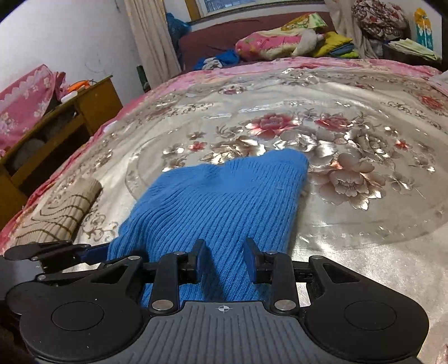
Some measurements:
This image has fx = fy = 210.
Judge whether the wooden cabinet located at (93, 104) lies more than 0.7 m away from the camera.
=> Yes.
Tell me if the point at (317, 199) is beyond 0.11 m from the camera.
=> Yes.
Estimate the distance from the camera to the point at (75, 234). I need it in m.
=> That's 0.308 m.
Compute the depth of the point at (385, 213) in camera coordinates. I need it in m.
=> Approximately 0.196 m.
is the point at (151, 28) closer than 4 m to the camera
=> Yes.
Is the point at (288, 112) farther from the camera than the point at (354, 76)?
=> No.
